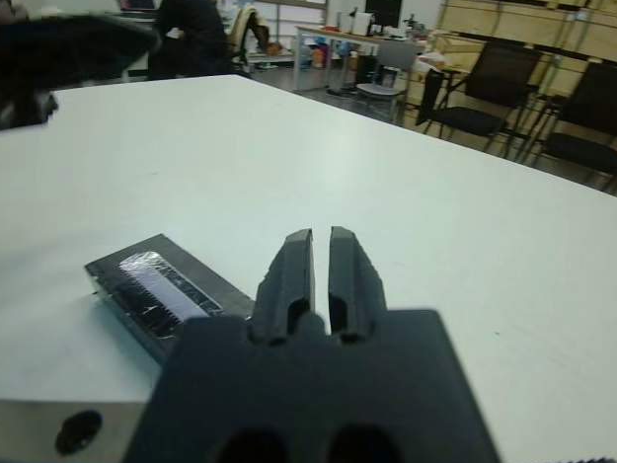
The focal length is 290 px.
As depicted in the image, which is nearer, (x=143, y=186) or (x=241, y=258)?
(x=241, y=258)

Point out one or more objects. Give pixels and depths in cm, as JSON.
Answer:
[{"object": "lid", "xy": [157, 290], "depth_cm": 19.3}]

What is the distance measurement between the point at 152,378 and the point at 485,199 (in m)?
0.408

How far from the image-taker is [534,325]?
0.720 ft

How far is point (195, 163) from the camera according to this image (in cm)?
39.9

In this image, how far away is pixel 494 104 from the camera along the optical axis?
205.5cm

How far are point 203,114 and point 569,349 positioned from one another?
24.18 inches

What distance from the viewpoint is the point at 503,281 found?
25.7cm

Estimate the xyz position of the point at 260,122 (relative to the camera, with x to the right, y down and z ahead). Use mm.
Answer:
(-89, -200, 556)

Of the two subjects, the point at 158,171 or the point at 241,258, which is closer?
the point at 241,258

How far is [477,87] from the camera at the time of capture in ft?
6.855

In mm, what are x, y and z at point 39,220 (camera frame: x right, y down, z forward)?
(-247, -10, 276)

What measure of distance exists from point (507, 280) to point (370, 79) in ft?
12.298

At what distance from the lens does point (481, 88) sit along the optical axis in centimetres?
207.3

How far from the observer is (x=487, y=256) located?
28.6cm

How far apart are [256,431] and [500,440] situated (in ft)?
0.595

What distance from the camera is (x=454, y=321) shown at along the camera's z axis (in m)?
0.218

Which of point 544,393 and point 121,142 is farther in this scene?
point 121,142
